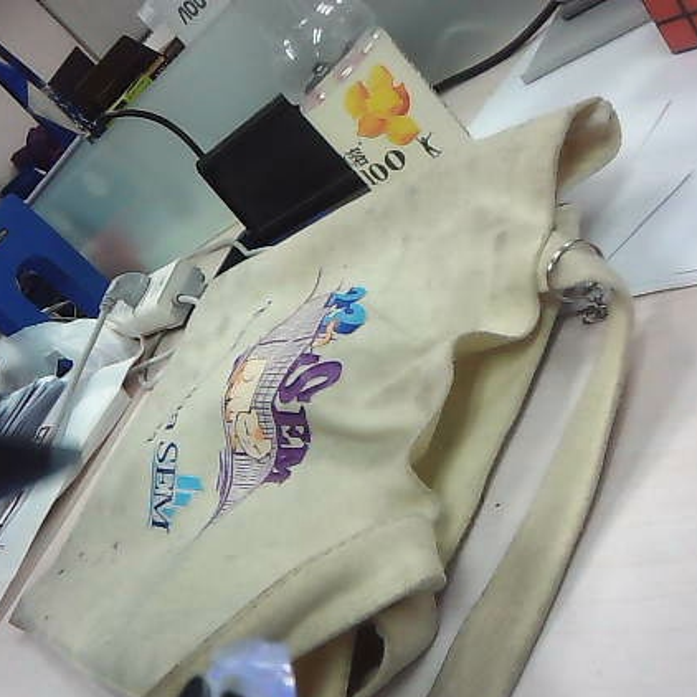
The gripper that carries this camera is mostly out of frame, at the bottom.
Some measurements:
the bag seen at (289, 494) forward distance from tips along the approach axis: 9.0 inches
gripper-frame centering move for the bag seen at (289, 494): 0.3 inches to the right / 6.1 inches down
